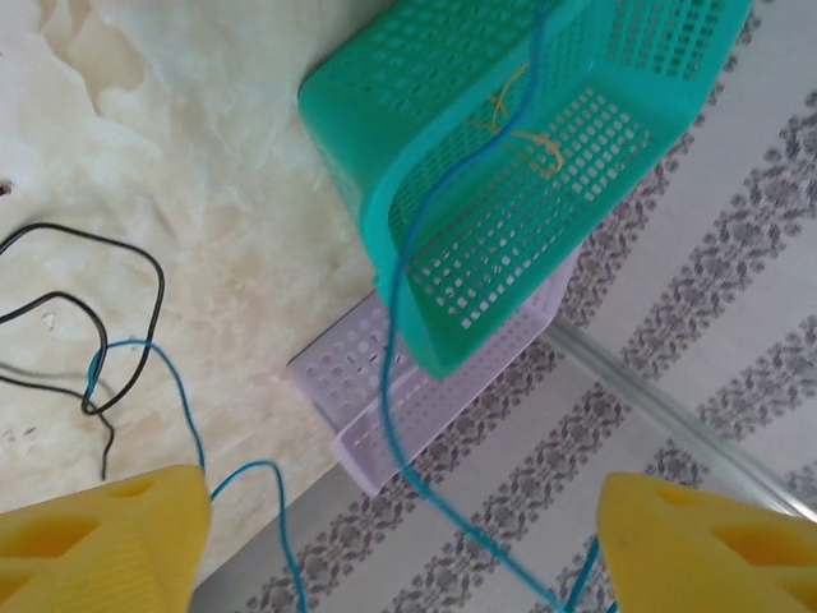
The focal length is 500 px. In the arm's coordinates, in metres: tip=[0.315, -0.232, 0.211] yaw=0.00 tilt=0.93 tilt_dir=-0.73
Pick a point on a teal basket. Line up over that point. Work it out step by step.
Teal basket: pixel (427, 83)
Spot straight below the gripper: left of the image
Error right in the image ≈ 0.124 m
Error up in the image ≈ -0.028 m
Image right, in the arm's axes = (cos(yaw), sin(yaw)) = (cos(0.00), sin(0.00)) = (1.000, 0.000)
Image up, in the arm's axes = (-sin(yaw), cos(yaw)) = (0.000, 1.000)
Move = error right · image right + error up · image up = 0.124 · (1.000, 0.000) + (-0.028) · (0.000, 1.000) = (0.124, -0.028) m
Target = tip + move = (0.315, -0.232) + (0.124, -0.028) = (0.439, -0.260) m
Length of the move = √(0.124² + (-0.028)²) = 0.127 m
Lined up before the move (within 0.02 m)? 0.127 ≥ 0.02, so no
